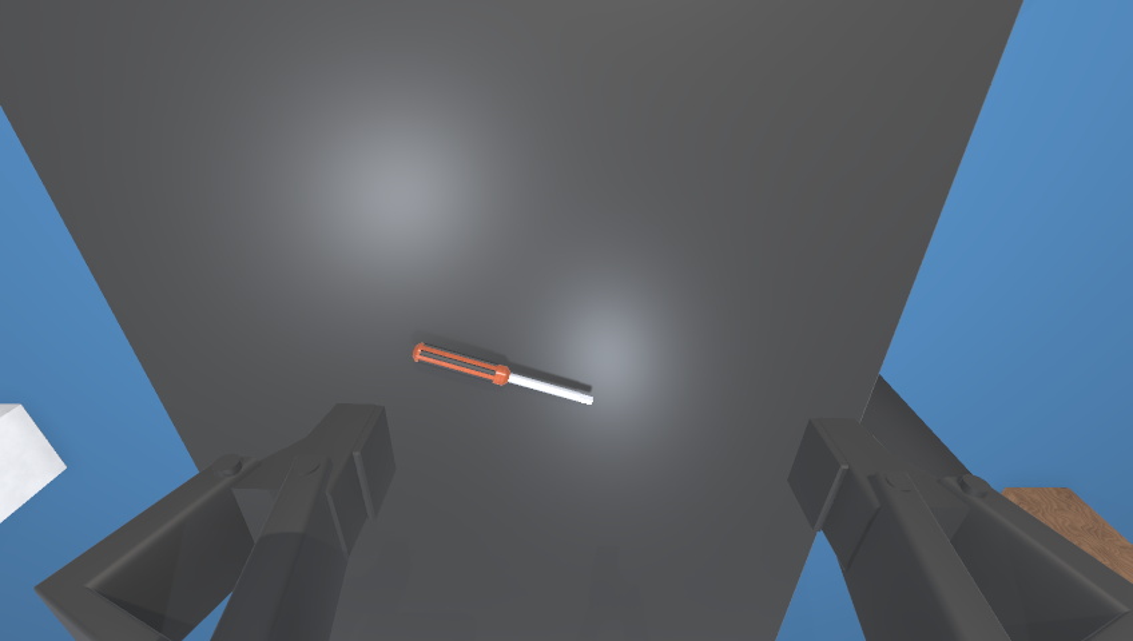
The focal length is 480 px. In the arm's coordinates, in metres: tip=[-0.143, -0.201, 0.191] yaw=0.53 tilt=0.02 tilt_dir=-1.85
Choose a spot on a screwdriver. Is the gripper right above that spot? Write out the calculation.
Screwdriver: at (487, 370)
Going straight down, the gripper lands at: (583, 209)
Gap right in the image ~ -0.061 m
Gap up in the image ~ -0.112 m
Image right, in the arm's axes = (cos(yaw), sin(yaw)) = (cos(0.53), sin(0.53)) = (0.863, 0.506)
Image up, in the arm's axes = (-sin(yaw), cos(yaw)) = (-0.506, 0.863)
Move = gap right * image right + gap up * image up = -0.061 * (0.863, 0.506) + (-0.112) * (-0.506, 0.863) = (0.004, -0.128) m
Goal = tip + move = (-0.143, -0.201) + (0.004, -0.128) = (-0.139, -0.329) m
Length of the move = sqrt(0.004**2 + (-0.128)**2) = 0.128 m
Lined up (within 0.02 m)? 0.128 >= 0.02, so no
